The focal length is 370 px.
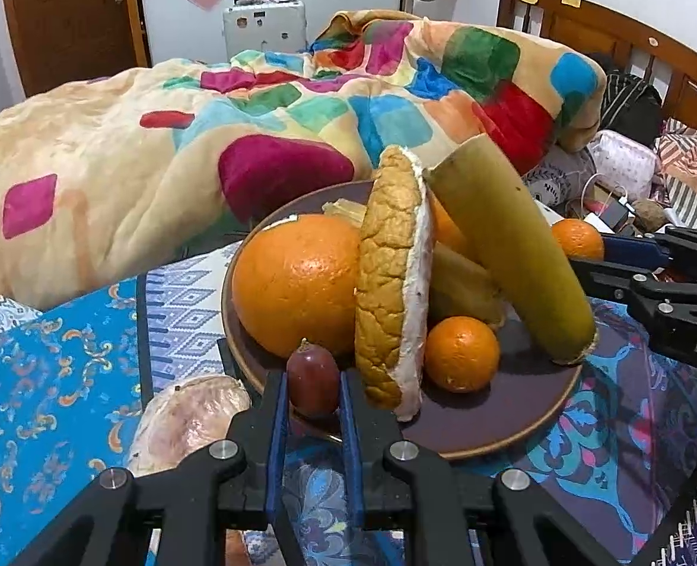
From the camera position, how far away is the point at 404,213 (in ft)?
0.412

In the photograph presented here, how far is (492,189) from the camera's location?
0.415 feet

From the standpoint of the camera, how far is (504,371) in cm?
16.2

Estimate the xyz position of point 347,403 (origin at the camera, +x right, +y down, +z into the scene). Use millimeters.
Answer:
(0, 36, 104)

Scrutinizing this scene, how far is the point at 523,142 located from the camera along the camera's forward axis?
506mm

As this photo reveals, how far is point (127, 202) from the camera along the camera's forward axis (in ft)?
1.138

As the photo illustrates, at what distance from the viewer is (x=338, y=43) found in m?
0.904

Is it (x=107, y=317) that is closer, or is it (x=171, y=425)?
(x=171, y=425)

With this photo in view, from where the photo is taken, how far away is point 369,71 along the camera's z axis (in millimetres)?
761

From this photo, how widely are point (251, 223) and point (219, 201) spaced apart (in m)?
0.044

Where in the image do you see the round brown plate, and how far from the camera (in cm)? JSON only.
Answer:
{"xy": [492, 427], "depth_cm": 13.3}

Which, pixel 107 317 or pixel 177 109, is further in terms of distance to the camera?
pixel 177 109

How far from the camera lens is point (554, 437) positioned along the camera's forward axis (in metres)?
0.142

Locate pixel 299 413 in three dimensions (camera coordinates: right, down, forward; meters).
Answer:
(-0.018, 0.049, 0.130)

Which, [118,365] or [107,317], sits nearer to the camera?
[118,365]

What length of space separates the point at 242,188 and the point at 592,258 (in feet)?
1.036

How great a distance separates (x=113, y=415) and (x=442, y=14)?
2126mm

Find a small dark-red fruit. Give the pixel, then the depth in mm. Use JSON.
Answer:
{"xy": [312, 384], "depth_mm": 116}

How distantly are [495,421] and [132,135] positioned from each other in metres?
0.494
